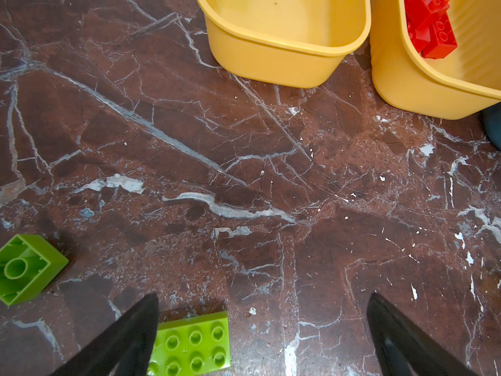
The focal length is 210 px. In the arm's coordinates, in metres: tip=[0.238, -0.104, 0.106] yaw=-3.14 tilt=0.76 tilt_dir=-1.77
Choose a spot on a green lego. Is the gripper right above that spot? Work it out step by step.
Green lego: at (192, 345)
Spot straight below the gripper: (239, 280)
Error right in the picture ≈ -0.035 m
Error up in the picture ≈ -0.038 m
Picture right, in the arm's axes = (cos(yaw), sin(yaw)) = (cos(-3.14), sin(-3.14)) = (-1.000, -0.002)
Picture up, in the arm's axes = (-sin(yaw), cos(yaw)) = (0.002, -1.000)
Move = error right × picture right + error up × picture up = -0.035 × (-1.000, -0.002) + (-0.038) × (0.002, -1.000) = (0.035, 0.038) m
Goal = tip + move = (0.238, -0.104) + (0.035, 0.038) = (0.273, -0.066) m
Length of the move = √(0.035² + 0.038²) = 0.052 m
Lined up (within 0.02 m)? 0.052 ≥ 0.02, so no
